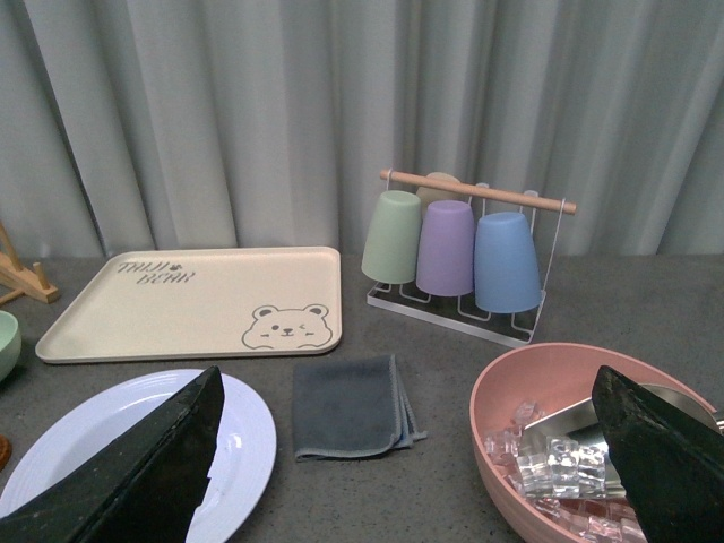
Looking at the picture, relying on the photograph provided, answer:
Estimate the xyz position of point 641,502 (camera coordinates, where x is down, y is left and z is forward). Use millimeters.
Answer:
(44, -54, 86)

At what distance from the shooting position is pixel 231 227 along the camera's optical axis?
76.8cm

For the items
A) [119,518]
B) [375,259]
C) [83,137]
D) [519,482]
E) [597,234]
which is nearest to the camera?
[119,518]

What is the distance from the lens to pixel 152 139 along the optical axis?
2.276 ft

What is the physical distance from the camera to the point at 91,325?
0.613 meters

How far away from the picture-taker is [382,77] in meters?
0.653

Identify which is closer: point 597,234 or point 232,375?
point 232,375

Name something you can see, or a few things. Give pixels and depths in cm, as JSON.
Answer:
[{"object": "plate", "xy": [244, 436], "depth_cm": 42.2}]

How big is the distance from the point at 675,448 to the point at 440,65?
689 millimetres

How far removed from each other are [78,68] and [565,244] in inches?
31.91

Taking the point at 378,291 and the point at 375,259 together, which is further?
the point at 378,291

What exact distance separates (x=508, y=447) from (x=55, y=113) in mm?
766

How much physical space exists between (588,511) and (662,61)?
0.656 m

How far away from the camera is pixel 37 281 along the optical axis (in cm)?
66.2

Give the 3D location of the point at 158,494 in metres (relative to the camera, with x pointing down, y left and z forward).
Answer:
(0.036, 0.034, 0.074)

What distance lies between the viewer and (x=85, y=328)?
23.92 inches

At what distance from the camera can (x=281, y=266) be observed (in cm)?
75.3

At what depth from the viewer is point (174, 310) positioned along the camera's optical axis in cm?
64.7
